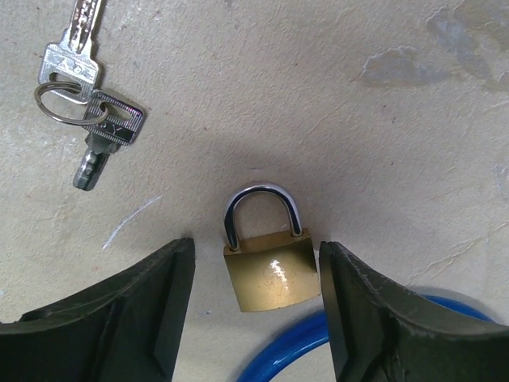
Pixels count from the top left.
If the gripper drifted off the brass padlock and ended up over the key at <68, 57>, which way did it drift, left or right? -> left
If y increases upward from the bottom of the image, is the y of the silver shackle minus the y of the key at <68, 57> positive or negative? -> negative
